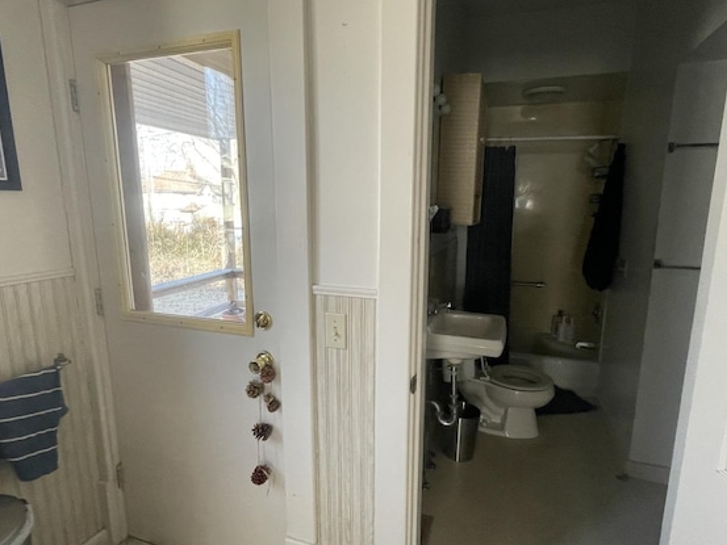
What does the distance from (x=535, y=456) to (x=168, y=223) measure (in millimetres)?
2235

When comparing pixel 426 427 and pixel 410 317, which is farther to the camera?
pixel 426 427

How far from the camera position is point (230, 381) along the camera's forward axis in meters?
1.41

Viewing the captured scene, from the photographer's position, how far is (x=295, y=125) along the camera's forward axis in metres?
1.11

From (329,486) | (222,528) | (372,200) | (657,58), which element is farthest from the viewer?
(657,58)

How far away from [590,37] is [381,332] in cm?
263

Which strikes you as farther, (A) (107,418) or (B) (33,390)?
(A) (107,418)

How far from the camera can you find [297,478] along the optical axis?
131 cm

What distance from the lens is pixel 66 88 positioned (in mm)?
1421

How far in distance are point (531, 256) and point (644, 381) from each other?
149 centimetres

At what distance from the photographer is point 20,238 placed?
53.6 inches

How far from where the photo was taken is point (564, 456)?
2.27 m

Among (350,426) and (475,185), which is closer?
(350,426)

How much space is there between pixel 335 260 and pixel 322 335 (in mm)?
230

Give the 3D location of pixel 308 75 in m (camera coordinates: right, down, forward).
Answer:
(-0.14, -0.52, 1.10)

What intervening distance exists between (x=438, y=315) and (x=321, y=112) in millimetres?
1261

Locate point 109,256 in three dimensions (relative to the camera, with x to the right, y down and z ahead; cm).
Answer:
(-91, -6, 151)

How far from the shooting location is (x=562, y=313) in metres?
3.22

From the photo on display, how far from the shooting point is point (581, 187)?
3.05 metres

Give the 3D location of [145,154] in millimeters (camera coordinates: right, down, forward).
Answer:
(-733, -398, 1413)

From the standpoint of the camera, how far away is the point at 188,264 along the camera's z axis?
1.42 metres

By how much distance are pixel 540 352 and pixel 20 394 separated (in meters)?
3.23

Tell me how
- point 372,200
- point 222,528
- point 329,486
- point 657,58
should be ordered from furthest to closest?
point 657,58 > point 222,528 > point 329,486 > point 372,200
